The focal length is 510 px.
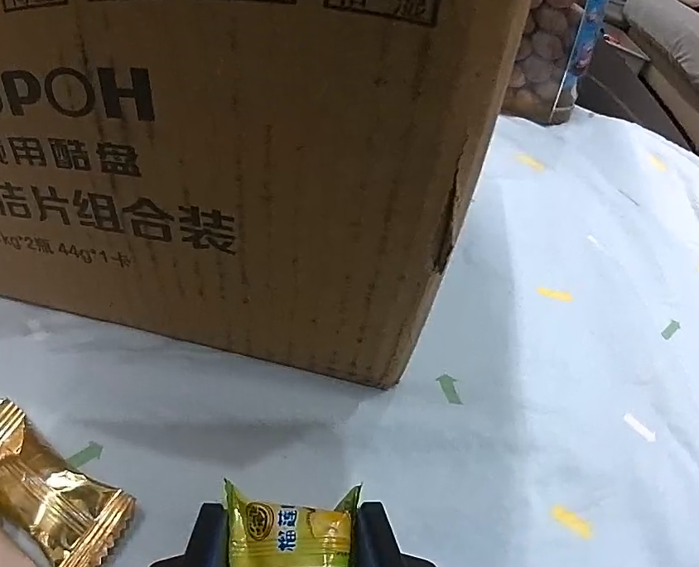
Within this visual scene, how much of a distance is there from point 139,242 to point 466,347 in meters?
0.11

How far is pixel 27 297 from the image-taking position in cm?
15.3

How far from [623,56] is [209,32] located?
1.69 metres

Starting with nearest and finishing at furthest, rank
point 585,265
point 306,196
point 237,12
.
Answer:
1. point 237,12
2. point 306,196
3. point 585,265

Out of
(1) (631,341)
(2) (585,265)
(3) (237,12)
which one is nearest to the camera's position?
(3) (237,12)

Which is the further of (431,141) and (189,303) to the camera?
(189,303)

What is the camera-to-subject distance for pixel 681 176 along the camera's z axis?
0.29m

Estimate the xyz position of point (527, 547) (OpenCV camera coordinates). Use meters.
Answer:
(0.052, 0.071, 0.123)

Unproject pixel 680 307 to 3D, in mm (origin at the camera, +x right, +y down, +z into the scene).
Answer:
(156, 3, 205)

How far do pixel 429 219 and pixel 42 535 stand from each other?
0.394 ft

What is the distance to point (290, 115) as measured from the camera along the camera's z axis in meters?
0.09

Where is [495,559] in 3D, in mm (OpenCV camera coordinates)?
(42, 72, 120)

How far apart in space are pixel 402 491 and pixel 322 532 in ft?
0.11

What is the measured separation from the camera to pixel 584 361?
0.17 m

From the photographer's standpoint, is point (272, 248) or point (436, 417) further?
point (436, 417)

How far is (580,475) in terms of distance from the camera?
141 mm

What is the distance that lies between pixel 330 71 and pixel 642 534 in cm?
15.4

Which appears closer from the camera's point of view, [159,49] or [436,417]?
[159,49]

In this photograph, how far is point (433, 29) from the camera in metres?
0.07

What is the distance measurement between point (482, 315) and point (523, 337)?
0.02 meters

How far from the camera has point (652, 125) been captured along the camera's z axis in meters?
0.37

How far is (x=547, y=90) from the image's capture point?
0.29 metres

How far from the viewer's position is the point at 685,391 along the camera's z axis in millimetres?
170
